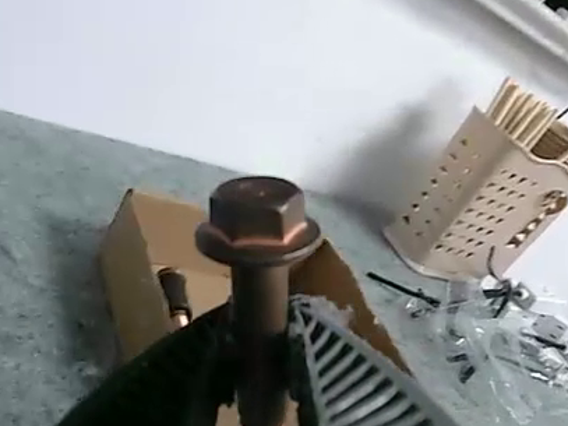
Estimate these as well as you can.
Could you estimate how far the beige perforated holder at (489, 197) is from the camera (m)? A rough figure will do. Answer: 0.55 metres
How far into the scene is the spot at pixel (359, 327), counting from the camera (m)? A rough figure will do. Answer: 0.39 metres
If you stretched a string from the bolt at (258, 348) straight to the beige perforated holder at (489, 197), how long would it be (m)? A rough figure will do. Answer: 0.47 metres
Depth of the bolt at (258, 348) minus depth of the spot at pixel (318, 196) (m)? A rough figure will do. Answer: -0.50 metres
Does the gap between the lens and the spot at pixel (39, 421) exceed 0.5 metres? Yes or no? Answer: No
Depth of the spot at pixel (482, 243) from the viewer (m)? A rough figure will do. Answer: 0.59 metres
